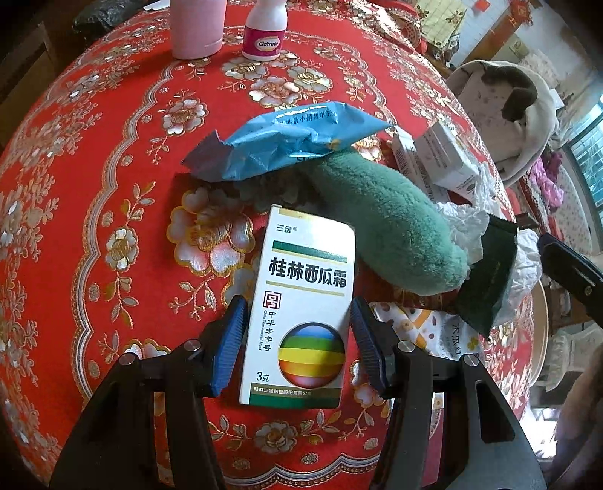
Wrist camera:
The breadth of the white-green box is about 4.8 cm.
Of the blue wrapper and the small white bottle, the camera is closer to the blue wrapper.
